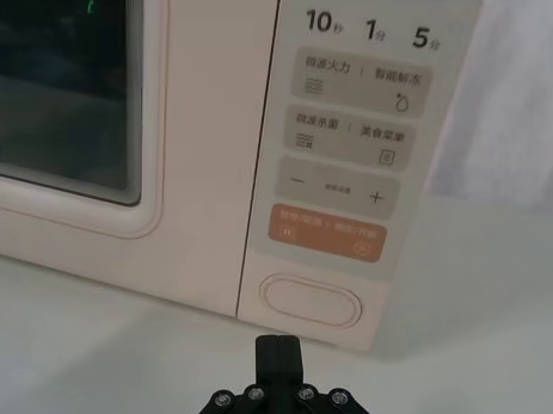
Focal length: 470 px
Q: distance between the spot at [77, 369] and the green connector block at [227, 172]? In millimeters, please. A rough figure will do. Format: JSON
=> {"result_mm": null}
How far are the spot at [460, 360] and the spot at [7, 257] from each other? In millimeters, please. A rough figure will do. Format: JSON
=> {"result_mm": 307}
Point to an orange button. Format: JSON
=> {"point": [327, 233]}
